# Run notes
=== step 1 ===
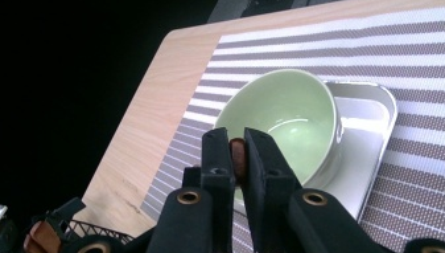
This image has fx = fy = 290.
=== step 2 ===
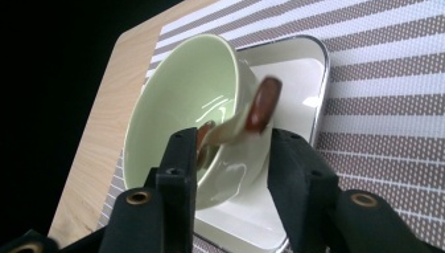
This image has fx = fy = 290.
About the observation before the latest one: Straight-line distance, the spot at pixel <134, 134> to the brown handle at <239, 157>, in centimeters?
46.3cm.
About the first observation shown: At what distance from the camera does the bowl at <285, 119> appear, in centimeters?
29.4cm.
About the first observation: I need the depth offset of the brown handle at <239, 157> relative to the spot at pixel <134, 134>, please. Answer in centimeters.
-42.9cm.
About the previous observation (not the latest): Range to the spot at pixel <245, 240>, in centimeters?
28.8cm.
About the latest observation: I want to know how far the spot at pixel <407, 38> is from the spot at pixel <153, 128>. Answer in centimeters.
18.3cm.
